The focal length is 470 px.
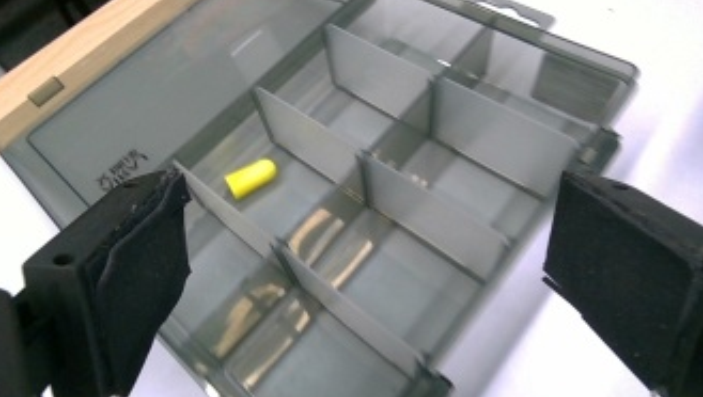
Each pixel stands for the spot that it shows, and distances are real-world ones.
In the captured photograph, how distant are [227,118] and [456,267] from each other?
0.12 metres

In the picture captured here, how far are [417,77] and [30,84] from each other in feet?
0.94

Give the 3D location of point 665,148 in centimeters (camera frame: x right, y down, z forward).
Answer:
(14.4, -2.3, 21.6)

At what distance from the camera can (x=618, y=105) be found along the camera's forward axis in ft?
0.60

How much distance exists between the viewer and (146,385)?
7.30 inches

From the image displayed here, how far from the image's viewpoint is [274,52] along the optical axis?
0.27 meters

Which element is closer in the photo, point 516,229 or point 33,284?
point 33,284

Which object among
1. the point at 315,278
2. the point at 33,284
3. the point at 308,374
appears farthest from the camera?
the point at 308,374

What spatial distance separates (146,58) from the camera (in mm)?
282

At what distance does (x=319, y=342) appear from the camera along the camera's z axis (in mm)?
186

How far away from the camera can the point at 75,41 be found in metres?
0.34

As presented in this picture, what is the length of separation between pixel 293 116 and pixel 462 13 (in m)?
0.10

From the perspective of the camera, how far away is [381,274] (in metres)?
0.20

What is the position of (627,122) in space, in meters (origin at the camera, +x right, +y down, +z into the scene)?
(0.132, -0.036, 0.225)

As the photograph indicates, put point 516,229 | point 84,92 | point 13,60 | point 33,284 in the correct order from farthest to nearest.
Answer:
point 13,60
point 84,92
point 516,229
point 33,284

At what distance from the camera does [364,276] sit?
19.8 cm

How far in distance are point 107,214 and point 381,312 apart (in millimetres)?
132

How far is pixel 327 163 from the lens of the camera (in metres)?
0.21

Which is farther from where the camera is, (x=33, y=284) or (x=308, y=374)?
(x=308, y=374)

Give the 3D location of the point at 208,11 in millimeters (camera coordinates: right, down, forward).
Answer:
(-94, -122, 298)

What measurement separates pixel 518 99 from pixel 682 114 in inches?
2.96

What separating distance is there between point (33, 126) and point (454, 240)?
0.807 feet

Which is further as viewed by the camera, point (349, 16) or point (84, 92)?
point (84, 92)
